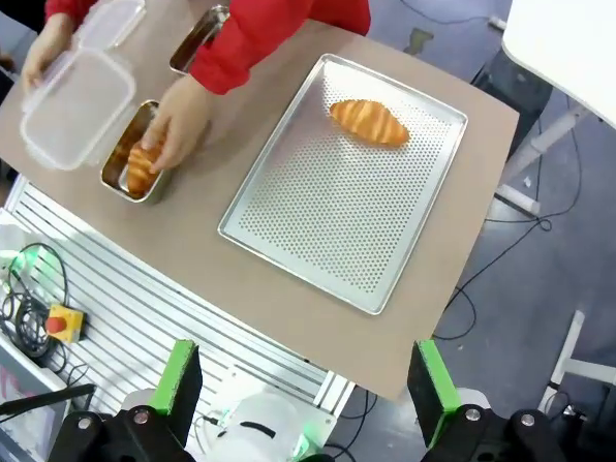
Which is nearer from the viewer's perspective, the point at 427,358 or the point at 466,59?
the point at 427,358

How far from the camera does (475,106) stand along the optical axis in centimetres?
65.8

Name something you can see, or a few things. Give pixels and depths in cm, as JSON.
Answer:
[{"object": "tray", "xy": [335, 215], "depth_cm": 63.0}]

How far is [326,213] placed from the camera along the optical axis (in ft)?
2.07

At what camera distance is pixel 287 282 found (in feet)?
2.01

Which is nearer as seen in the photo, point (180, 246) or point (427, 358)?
point (427, 358)

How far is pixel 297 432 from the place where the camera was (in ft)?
2.09

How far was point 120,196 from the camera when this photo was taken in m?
0.66

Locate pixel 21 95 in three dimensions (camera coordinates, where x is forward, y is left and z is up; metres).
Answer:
(0.746, 0.768, 0.372)

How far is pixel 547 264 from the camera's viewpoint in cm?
144.6

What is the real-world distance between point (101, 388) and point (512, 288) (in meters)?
1.54

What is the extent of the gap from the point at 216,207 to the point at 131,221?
6.75 inches

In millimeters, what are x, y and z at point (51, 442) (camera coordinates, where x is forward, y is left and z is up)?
(647, 626, -510)

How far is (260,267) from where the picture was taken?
621 millimetres

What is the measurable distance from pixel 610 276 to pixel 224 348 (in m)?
1.80

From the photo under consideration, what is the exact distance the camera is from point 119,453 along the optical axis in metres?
0.08

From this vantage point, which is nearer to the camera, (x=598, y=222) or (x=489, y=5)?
(x=598, y=222)

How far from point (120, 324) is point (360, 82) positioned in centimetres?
72.4
